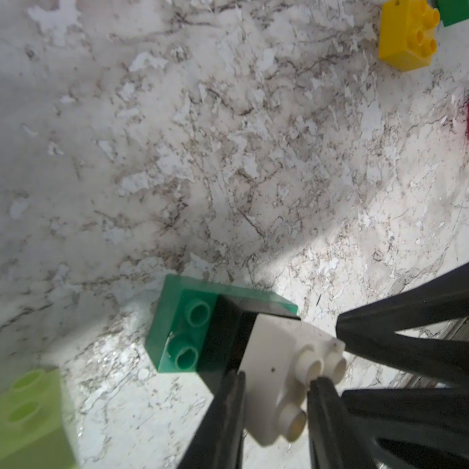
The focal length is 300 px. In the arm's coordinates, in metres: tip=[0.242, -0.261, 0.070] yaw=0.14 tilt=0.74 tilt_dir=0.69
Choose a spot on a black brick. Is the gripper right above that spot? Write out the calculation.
Black brick: pixel (226, 326)
Where the gripper would land: (273, 388)
Error right in the image ≈ -0.002 m
Error up in the image ≈ 0.009 m
Image right, in the arm's axes = (cos(yaw), sin(yaw)) = (cos(0.14), sin(0.14)) = (0.990, 0.140)
Image up, in the arm's axes = (-sin(yaw), cos(yaw)) = (-0.140, 0.990)
Move = error right × image right + error up × image up = -0.002 × (0.990, 0.140) + 0.009 × (-0.140, 0.990) = (-0.003, 0.009) m
New position = tip + move = (0.242, -0.261) + (-0.003, 0.009) = (0.239, -0.252) m
Distance to move = √((-0.003)² + 0.009²) = 0.009 m
Lined up (within 0.02 m)? 0.009 < 0.02, so yes
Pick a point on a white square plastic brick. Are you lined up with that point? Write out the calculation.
White square plastic brick: pixel (277, 344)
Where the gripper would land: (273, 388)
Error right in the image ≈ 0.001 m
Error up in the image ≈ 0.013 m
Image right, in the arm's axes = (cos(yaw), sin(yaw)) = (cos(0.14), sin(0.14)) = (0.990, 0.140)
Image up, in the arm's axes = (-sin(yaw), cos(yaw)) = (-0.140, 0.990)
Move = error right × image right + error up × image up = 0.001 × (0.990, 0.140) + 0.013 × (-0.140, 0.990) = (-0.001, 0.013) m
New position = tip + move = (0.242, -0.261) + (-0.001, 0.013) = (0.241, -0.248) m
Distance to move = √((-0.001)² + 0.013²) = 0.013 m
Lined up (within 0.02 m)? 0.013 < 0.02, so yes
